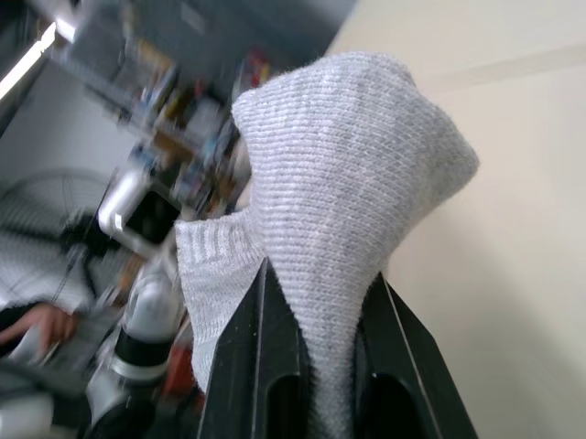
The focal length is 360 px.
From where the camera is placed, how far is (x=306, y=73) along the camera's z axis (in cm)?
6.9

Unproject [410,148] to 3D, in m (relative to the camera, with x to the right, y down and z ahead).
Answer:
(0.021, -0.012, 0.063)

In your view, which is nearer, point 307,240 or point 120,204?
point 307,240

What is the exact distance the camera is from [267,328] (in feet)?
0.188

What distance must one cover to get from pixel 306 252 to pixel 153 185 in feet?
0.754

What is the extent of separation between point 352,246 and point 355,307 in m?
0.011

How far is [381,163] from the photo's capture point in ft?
0.204

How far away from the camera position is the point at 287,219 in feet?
0.211

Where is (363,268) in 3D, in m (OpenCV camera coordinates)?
(0.012, 0.009, 0.062)

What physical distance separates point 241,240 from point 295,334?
6.3 cm

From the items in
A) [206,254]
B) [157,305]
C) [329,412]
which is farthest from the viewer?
[157,305]

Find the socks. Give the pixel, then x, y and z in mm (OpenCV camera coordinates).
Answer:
[339,184], at (8, -6, 62)

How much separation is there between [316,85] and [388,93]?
0.043 feet

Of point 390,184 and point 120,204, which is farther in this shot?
point 120,204

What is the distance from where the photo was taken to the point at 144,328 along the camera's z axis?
0.350m

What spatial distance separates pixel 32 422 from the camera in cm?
31.0

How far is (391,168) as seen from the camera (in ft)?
0.206

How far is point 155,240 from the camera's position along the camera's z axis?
276 millimetres
